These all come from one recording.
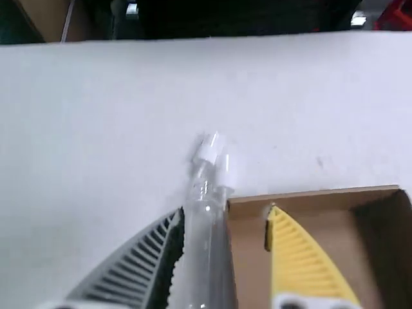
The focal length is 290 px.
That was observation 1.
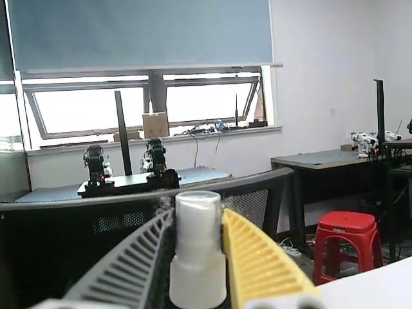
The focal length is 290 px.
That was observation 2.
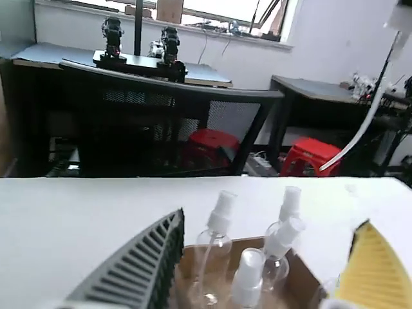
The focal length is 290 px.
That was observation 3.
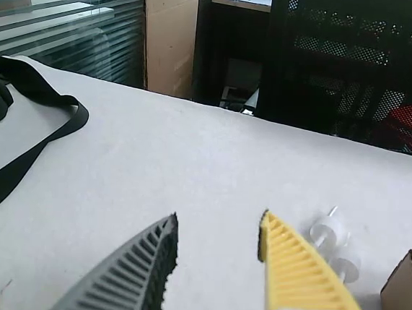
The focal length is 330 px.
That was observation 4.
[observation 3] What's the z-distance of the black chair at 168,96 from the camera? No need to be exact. Around 23 inches.
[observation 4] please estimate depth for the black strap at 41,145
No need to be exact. Maybe 14 inches.
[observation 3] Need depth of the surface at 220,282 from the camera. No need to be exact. It's about 13 inches away.
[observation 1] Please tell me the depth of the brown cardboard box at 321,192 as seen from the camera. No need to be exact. It's 10 inches away.
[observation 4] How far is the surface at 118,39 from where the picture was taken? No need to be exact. Its depth is about 39 inches.
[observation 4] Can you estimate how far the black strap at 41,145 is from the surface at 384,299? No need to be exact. Looks like 14 inches.
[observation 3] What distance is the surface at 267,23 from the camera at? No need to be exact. Somewhere near 84 inches.
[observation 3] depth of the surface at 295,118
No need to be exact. Maybe 86 inches.
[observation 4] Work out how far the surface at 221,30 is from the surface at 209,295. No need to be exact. They're about 65 inches apart.
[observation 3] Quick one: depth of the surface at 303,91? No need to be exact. It's about 74 inches away.
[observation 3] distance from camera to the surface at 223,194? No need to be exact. The surface at 223,194 sits about 12 inches away.
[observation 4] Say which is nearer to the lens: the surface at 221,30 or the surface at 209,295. Should be the surface at 209,295.
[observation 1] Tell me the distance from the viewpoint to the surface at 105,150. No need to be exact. I'd say 13 inches.
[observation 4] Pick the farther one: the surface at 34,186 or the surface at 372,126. The surface at 372,126, by depth.
